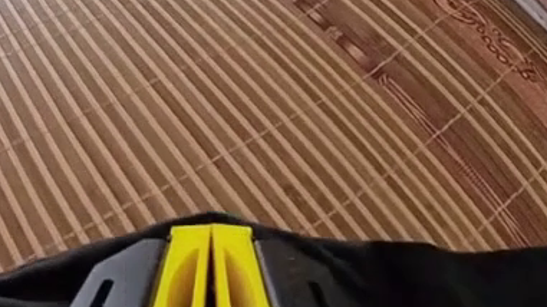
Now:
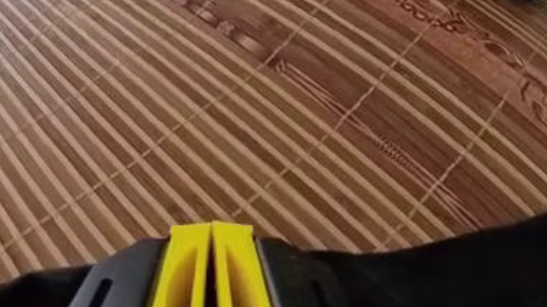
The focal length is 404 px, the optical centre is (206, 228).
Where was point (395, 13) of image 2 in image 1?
[483, 52]
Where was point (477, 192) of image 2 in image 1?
[531, 219]
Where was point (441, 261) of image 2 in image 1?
[497, 268]
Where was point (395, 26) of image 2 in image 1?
[482, 64]
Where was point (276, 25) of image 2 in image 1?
[381, 41]
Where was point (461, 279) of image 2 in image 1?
[515, 289]
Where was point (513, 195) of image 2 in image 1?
out of view
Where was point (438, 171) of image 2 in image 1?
[504, 197]
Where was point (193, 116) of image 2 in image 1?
[308, 112]
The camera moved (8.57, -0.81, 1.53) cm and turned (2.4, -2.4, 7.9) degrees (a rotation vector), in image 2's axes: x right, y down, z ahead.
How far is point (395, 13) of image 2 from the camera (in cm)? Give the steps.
Match in image 1: (483, 52)
Lens distortion: too large to triangulate
Depth ≈ 27.4 cm
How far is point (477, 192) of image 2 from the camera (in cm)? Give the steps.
Match in image 1: (531, 219)
Lens distortion: too large to triangulate
Depth ≈ 23.3 cm
